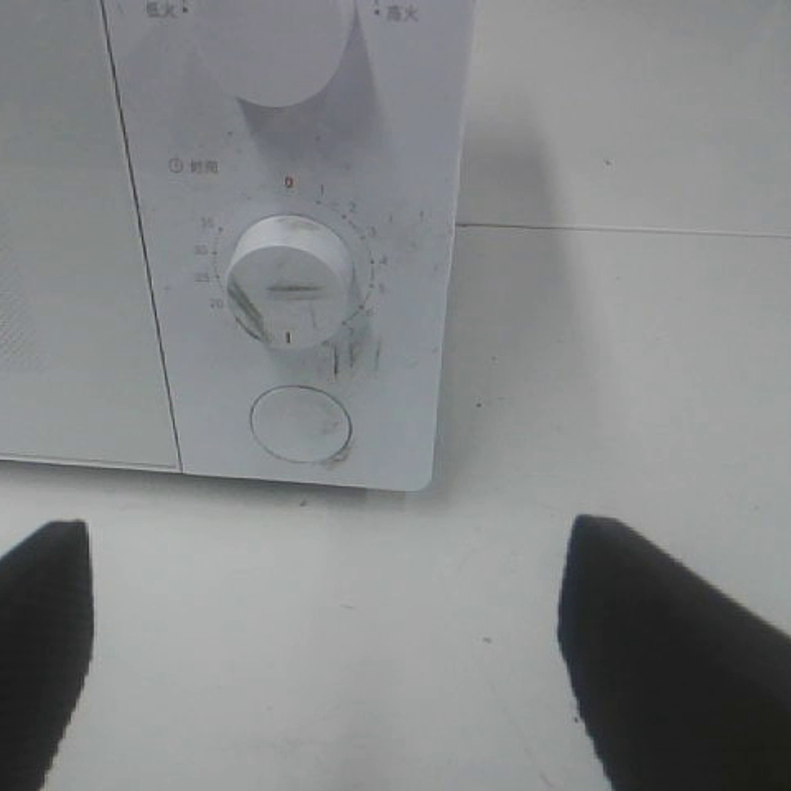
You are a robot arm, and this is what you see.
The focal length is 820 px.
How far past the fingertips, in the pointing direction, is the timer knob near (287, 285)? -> 12.4 cm
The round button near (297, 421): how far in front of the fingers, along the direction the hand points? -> 15.6 cm
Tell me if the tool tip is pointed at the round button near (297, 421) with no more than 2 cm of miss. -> no
